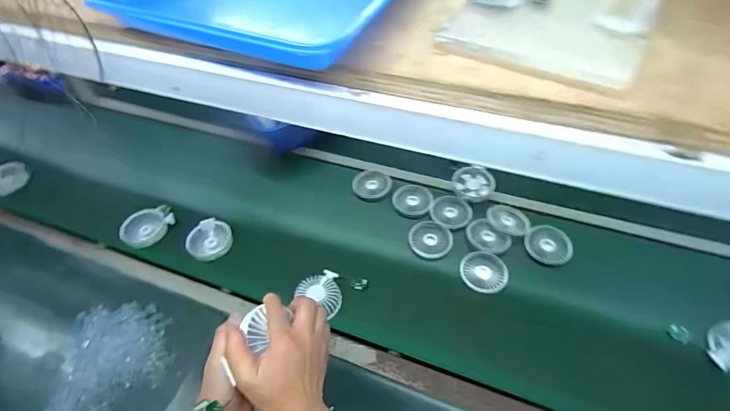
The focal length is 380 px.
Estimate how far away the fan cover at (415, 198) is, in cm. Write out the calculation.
Endpoints: (391, 200), (433, 200)
Actual size ≈ 9.6 cm
Size in pixels = 433 − 391 = 42 px
Depth = focal length × actual size / size in pixels = 380 × 9.6 / 42 = 86.9 cm
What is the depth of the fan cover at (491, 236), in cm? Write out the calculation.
Endpoints: (468, 224), (506, 251)
Actual size ≈ 9.8 cm
Size in pixels = √((506 − 468)² + (251 − 224)²) = 47 px
Depth = focal length × actual size / size in pixels = 380 × 9.8 / 47 = 79.2 cm
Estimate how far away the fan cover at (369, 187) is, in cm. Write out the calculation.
Endpoints: (351, 185), (392, 185)
Actual size ≈ 9.8 cm
Size in pixels = 392 − 351 = 41 px
Depth = focal length × actual size / size in pixels = 380 × 9.8 / 41 = 90.8 cm
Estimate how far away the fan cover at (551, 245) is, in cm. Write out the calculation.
Endpoints: (524, 245), (573, 245)
Actual size ≈ 10.0 cm
Size in pixels = 573 − 524 = 49 px
Depth = focal length × actual size / size in pixels = 380 × 10.0 / 49 = 77.6 cm
